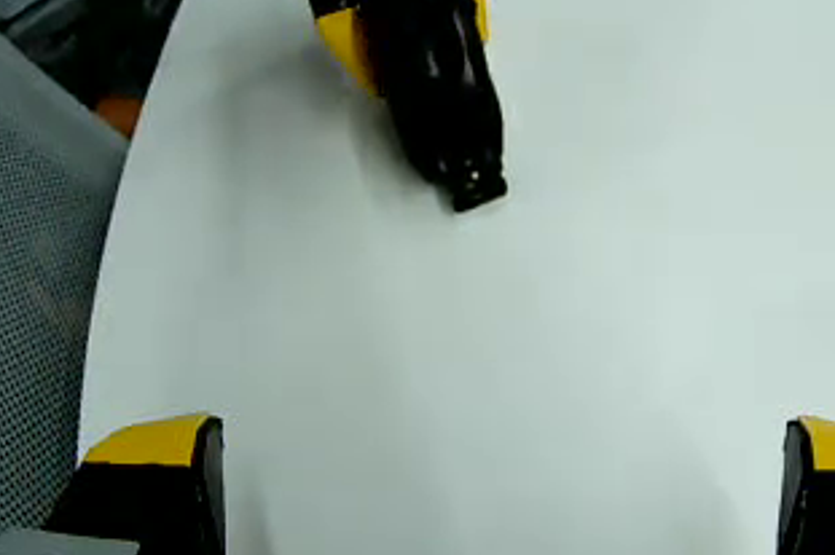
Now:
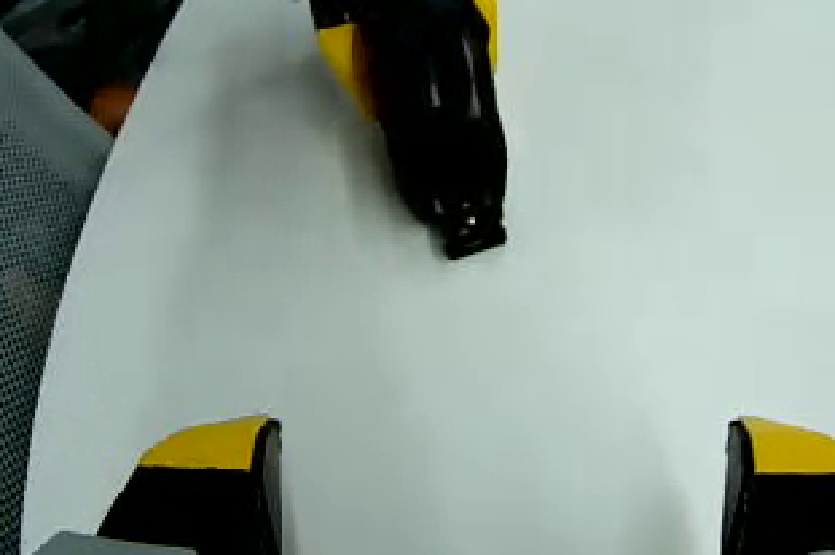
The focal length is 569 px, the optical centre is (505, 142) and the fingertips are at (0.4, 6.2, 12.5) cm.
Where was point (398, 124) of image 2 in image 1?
[400, 96]
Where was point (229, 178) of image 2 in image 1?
[241, 167]
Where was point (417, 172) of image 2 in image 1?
[421, 138]
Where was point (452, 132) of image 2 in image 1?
[451, 98]
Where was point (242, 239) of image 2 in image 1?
[259, 224]
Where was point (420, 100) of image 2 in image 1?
[419, 70]
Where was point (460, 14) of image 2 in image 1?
out of view
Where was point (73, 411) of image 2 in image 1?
[116, 395]
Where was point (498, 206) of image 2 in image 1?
[498, 160]
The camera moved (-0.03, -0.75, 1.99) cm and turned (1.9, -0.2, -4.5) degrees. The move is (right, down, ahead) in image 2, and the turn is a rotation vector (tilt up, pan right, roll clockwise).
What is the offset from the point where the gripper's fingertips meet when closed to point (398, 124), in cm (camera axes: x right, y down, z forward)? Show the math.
In image 1: (400, 96)
Lens distortion: small
Without the rotation = (400, 96) rotated by (-1.9, 0.2, 4.5) degrees = (405, 107)
Shift in y = 107 - 124 = -17 px
Pixels from centre = 107 - 142 = -35 px
Depth = (focal length * move down - pixels from centre * move ahead) / shift = (569 * (-0.75) - (-35) * 1.99) / (-17) = (-426.75 - (-69.65)) / (-17) = -357.1 / (-17) = 21.0 cm
Right of the camera = (x - centre x) * depth / focal length = (398 - 505) * 21.0 / 569 = -3.9 cm
Down from the camera = (y - centre y) * depth / focal length = (124 - 142) * 21.0 / 569 = -0.7 cm
From the fingertips = (right, down, depth) - fingertips = (-3.9, -0.7, 21.0) - (0.4, 6.2, 12.5) = (-4.3, -6.9, 8.5) cm
If I closed now, would that point be between the fingertips? no
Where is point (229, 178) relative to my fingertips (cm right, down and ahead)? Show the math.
In image 1: (241, 167)
Lens distortion: too large to triangulate
Depth by eye ~ 26.9 cm
Right of the camera ~ -14.2 cm
Down from the camera ~ 1.9 cm
From the fingertips = (right, down, depth) - fingertips = (-14.2, 1.9, 26.9) - (0.4, 6.2, 12.5) = (-14.6, -4.3, 14.4) cm
If I closed now, would that point be between the fingertips? no
